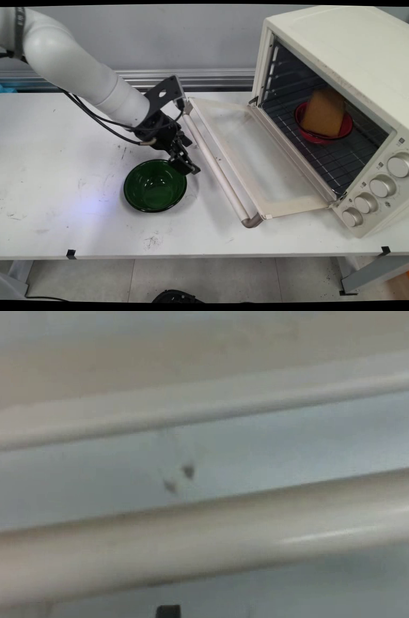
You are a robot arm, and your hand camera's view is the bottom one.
1. The point at (42, 614) is how far from the camera? Answer in a sentence.
That's 30.7 centimeters.
2. How far does the camera sit from the point at (96, 605)? Answer in a sentence.
The point at (96, 605) sits about 30.8 centimeters away.
3. How far is the point at (80, 505) from me, looking through this camera? Tell me briefly.
Somewhere near 32.3 centimeters.
4. Let me check the distance from the point at (42, 614) to the point at (80, 505). Tell me briefly.
About 5.6 centimeters, straight-line.
5. Give the depth of the point at (111, 475) relative to the camera. Answer in a sentence.
The depth is 32.8 centimeters.
6. What is the depth value of the point at (290, 418)? Answer in a sentence.
Its depth is about 33.8 centimeters.
7. does the point at (349, 596) sit further than 20 centimeters away from the lens
Reply YES or NO.
YES
